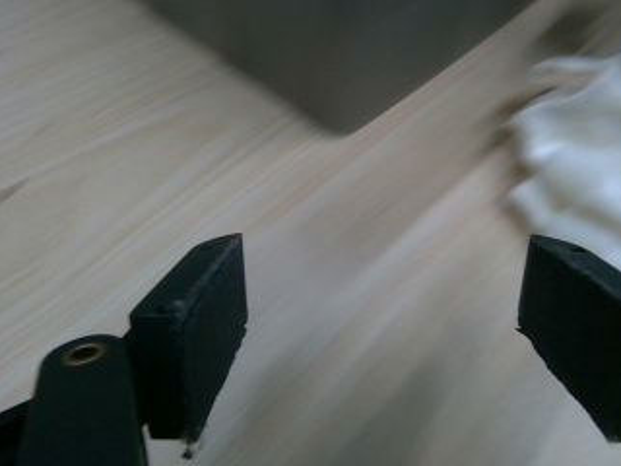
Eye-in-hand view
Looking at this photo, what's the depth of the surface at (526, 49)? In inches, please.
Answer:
Approx. 8.3 inches.
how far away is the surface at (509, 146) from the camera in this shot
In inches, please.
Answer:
Approx. 6.8 inches.
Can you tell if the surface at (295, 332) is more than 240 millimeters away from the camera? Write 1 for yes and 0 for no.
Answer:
0
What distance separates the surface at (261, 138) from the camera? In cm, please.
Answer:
Approx. 17.5 centimeters.
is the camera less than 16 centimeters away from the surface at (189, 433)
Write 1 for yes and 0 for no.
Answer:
1
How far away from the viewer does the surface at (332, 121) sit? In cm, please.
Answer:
Approx. 16.6 centimeters.
